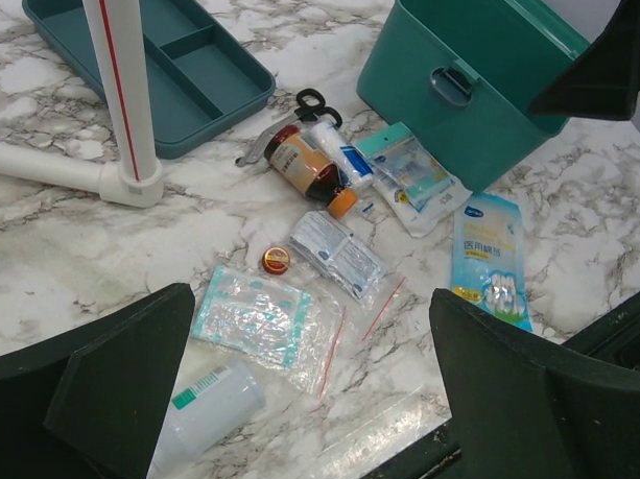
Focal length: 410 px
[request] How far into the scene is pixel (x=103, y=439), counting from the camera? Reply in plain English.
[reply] 0.091 m, roughly.
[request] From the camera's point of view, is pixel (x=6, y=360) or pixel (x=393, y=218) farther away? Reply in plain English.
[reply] Farther: pixel (x=393, y=218)
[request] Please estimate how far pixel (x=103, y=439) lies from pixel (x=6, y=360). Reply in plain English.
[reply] That's roughly 0.028 m.
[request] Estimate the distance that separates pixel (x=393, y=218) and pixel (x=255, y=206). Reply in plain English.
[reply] Estimated: 0.151 m.
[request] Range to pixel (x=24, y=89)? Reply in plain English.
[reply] Depth: 0.384 m.
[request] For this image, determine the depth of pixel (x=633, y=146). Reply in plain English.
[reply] It's about 0.665 m away.
